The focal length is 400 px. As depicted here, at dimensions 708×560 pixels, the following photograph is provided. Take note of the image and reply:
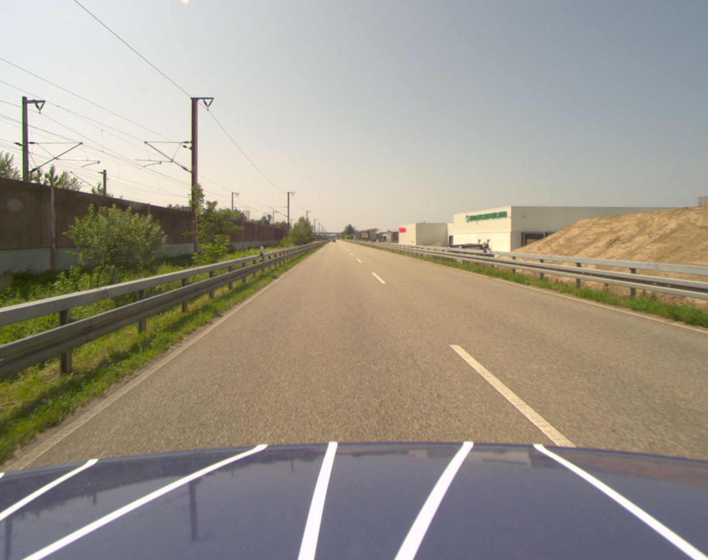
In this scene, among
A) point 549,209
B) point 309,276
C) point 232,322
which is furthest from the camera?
point 549,209

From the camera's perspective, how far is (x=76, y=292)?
1099cm

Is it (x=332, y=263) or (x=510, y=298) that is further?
(x=332, y=263)

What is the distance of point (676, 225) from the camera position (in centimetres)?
1327

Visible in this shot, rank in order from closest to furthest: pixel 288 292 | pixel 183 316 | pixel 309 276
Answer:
pixel 183 316 → pixel 288 292 → pixel 309 276

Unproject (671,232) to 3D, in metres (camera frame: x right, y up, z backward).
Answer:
(9.96, 1.53, -13.10)

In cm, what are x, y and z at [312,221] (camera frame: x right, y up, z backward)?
(-849, 1154, -7818)

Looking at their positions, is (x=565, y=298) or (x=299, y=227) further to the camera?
(x=299, y=227)

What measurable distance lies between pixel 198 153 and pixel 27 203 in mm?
17042

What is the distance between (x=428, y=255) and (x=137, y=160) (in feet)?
73.1

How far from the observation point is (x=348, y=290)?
12.8 metres

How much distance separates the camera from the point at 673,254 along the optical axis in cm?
1198

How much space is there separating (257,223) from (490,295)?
1694 inches

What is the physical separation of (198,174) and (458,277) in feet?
69.0

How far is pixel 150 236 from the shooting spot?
38.2 ft

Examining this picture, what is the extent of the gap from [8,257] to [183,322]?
825 cm

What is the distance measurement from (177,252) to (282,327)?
65.9ft

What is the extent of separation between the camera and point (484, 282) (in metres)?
14.3

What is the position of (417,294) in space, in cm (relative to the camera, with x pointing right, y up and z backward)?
(176, -38, -1160)

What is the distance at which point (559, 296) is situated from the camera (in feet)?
35.3

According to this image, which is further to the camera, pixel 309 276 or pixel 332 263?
pixel 332 263

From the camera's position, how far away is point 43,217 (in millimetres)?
13176

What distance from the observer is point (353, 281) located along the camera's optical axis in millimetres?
15420
